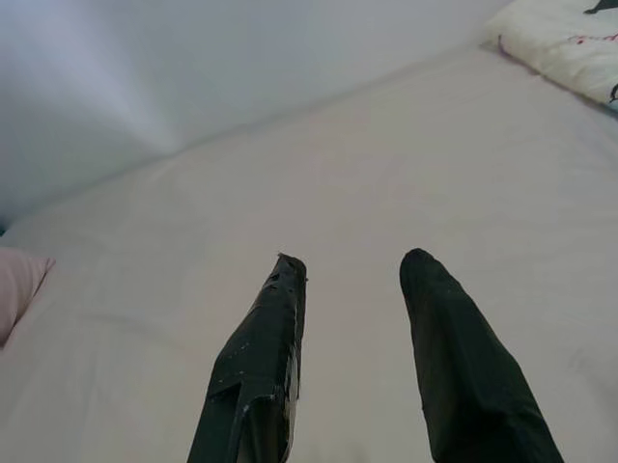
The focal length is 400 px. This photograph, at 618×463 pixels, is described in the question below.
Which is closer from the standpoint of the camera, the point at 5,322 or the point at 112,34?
the point at 5,322

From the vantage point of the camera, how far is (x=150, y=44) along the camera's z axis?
805mm

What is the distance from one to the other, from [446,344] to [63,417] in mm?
584

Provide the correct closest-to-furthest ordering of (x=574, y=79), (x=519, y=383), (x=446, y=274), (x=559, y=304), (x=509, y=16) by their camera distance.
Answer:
(x=519, y=383) → (x=446, y=274) → (x=559, y=304) → (x=574, y=79) → (x=509, y=16)

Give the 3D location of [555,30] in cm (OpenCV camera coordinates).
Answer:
(42.6, -35.3, 68.1)

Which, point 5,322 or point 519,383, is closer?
point 519,383

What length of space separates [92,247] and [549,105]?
0.863 m

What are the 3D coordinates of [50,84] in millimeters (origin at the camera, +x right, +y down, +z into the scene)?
(-556, -313, 826)

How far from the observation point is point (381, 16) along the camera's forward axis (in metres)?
0.811

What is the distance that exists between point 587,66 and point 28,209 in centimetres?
119.7

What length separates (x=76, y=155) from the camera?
90.1 centimetres

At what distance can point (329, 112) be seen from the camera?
2.761 ft

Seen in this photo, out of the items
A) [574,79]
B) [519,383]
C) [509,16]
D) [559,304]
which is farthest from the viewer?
[509,16]

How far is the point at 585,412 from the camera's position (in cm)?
32.8

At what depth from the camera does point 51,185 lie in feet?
3.060

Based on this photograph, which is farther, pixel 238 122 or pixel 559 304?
pixel 238 122

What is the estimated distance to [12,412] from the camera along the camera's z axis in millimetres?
525

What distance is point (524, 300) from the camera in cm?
41.1

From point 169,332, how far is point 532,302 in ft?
1.459

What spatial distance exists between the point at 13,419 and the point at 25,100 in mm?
655

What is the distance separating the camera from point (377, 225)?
557 millimetres

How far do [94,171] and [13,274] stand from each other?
335 mm

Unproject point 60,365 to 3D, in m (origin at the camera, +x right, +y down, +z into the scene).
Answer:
(-0.362, 0.192, 0.559)
